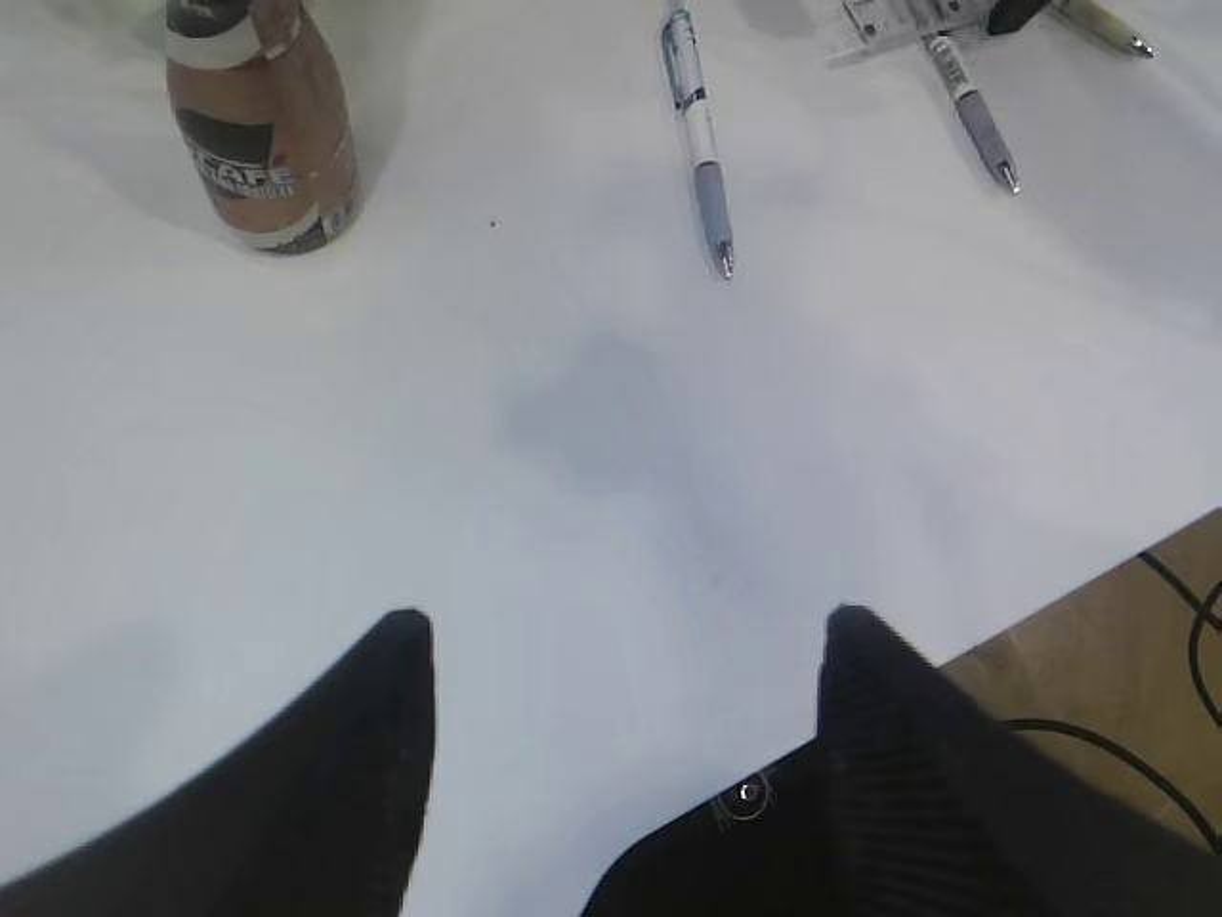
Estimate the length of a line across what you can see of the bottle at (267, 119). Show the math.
Actual size ~ 5.4 cm
Edge pixels: (184, 137), (345, 104)
Size in the image = sqrt((345 - 184)**2 + (137 - 104)**2) = 164 px
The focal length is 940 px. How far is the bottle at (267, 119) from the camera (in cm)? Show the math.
Distance from the camera = focal length * actual size / size in the image = 940 * 5.4 / 164 = 31.0 cm
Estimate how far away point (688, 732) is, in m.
0.356
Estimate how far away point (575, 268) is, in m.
0.408
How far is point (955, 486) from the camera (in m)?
0.406
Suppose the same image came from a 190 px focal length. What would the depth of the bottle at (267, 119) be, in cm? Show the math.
Distance from the camera = focal length * actual size / size in the image = 190 * 5.4 / 164 = 6.3 cm
